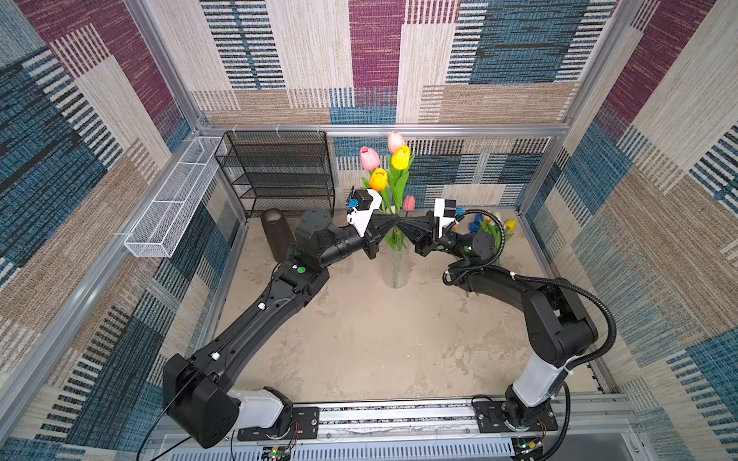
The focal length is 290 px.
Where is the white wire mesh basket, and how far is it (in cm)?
(156, 231), 71.4 cm
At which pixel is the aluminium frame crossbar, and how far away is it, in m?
(557, 130), 0.992 m
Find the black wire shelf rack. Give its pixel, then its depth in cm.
(288, 172), 113.0 cm
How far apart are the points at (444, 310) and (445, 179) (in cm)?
53.0
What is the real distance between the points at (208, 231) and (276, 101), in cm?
49.6
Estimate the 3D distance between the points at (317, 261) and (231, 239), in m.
0.801
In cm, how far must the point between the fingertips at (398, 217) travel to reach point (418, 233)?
8.4
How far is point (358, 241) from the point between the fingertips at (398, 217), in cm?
11.6
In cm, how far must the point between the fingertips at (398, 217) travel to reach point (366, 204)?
12.5
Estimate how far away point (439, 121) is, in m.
0.989
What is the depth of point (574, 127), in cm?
97.0
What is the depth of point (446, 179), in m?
1.180
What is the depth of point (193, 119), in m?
0.916
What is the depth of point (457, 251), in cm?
71.3
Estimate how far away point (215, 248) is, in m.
1.052
